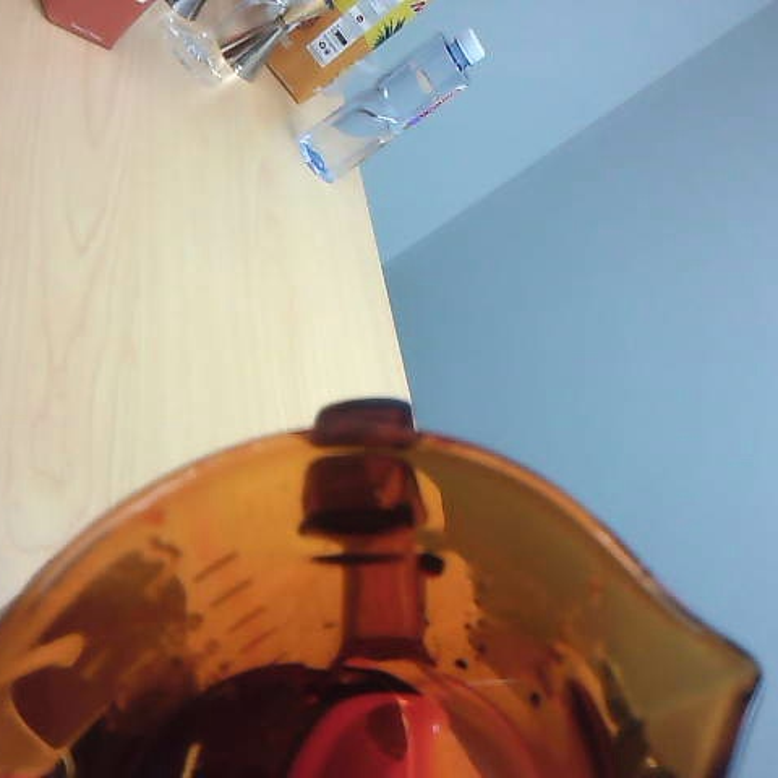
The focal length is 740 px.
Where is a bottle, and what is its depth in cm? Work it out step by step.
Location: (433, 73)
Edge pixels: (309, 166), (478, 41)
Apparent size = sqrt((478 - 309)^2 + (166 - 41)^2) = 210 px
Actual size: about 23.1 cm
Depth = focal length * actual size / apparent size = 740 * 23.1 / 210 = 81.4 cm
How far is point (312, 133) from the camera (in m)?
0.85
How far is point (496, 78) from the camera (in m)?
2.23
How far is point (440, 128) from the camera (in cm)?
232.5
